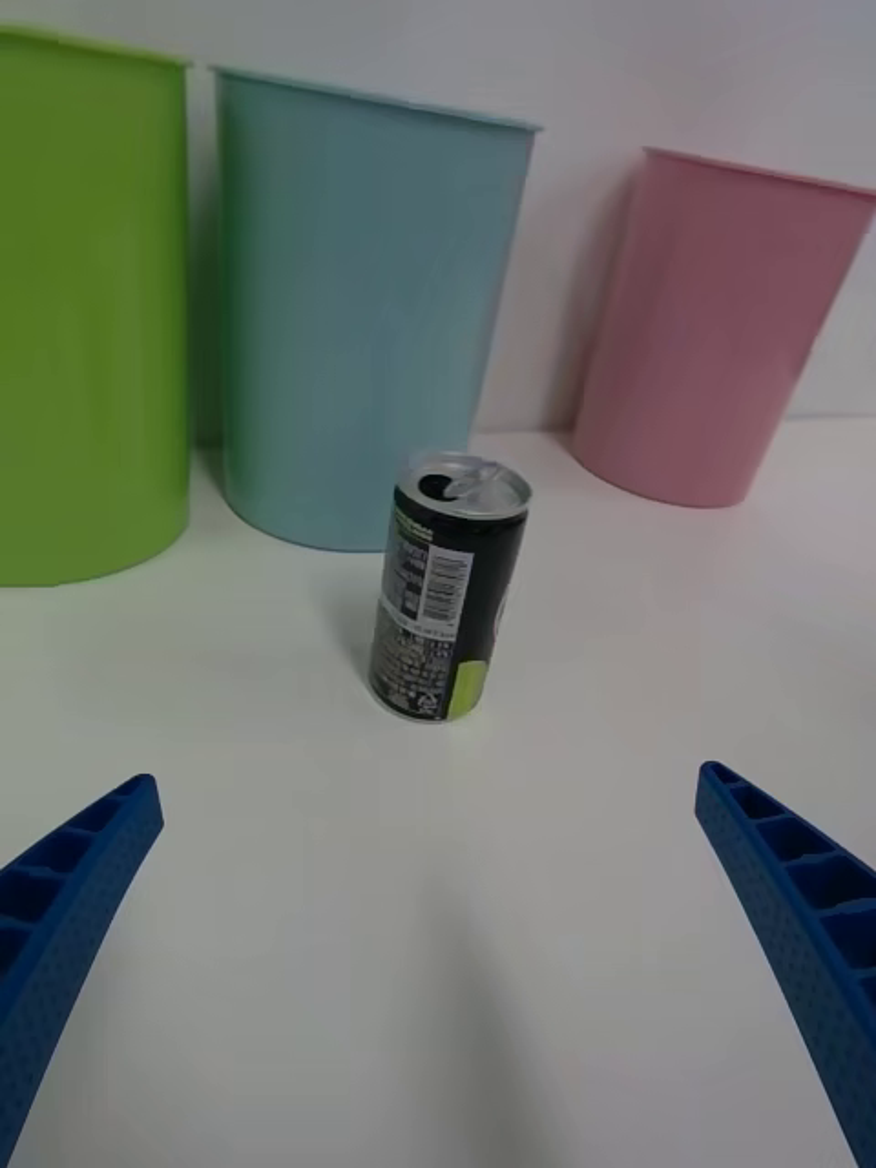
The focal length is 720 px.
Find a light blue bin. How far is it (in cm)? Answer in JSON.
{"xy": [371, 300], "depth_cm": 33.6}
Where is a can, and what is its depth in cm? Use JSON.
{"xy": [448, 588], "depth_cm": 27.1}
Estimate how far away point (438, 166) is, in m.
0.31
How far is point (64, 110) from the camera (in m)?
0.25
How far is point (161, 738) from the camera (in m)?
0.28
